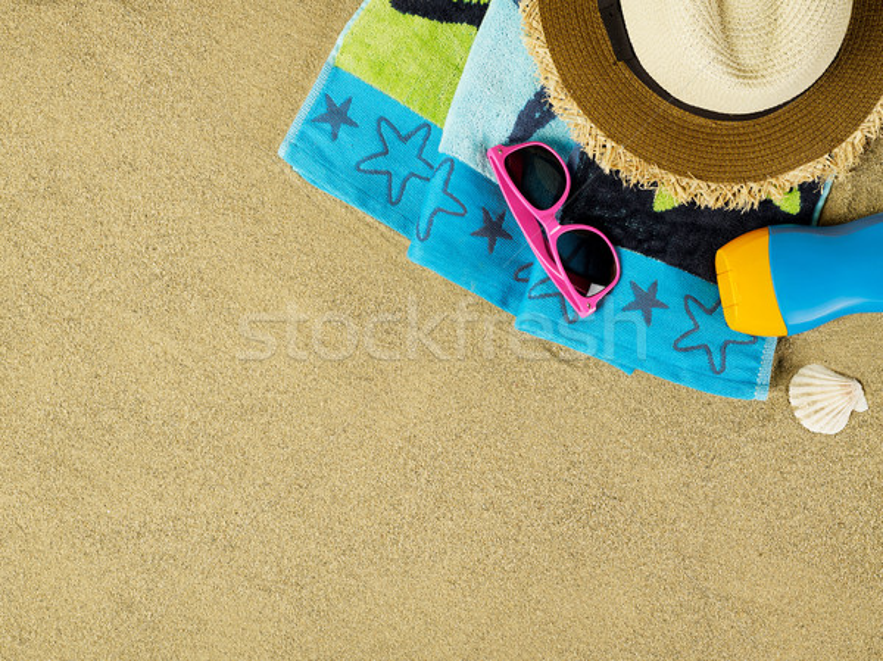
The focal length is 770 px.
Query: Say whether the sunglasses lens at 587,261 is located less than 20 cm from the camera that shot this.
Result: nope
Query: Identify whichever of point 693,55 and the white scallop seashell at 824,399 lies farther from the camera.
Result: the white scallop seashell at 824,399
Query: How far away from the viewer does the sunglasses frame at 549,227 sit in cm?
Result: 57.1 cm
